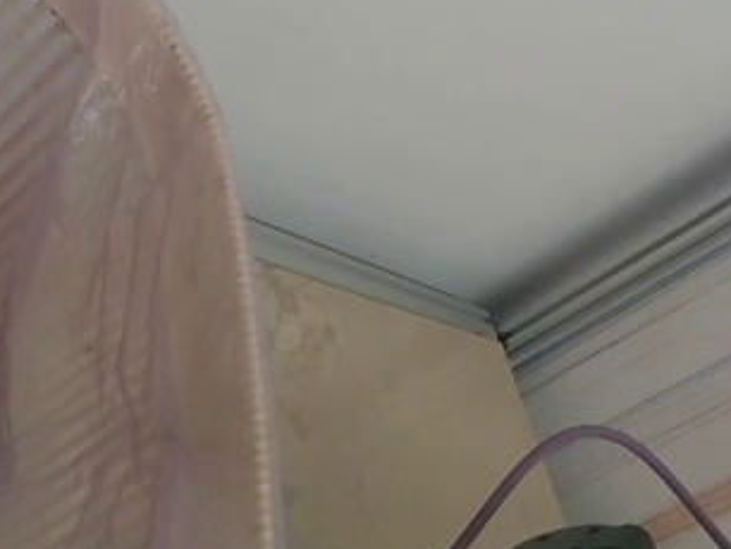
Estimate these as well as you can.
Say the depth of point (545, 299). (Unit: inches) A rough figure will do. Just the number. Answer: 41
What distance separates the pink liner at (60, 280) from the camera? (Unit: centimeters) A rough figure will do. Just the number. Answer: 22
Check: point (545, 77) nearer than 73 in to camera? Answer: yes
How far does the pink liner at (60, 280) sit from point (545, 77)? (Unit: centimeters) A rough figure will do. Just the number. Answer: 63
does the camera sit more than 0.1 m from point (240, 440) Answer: yes
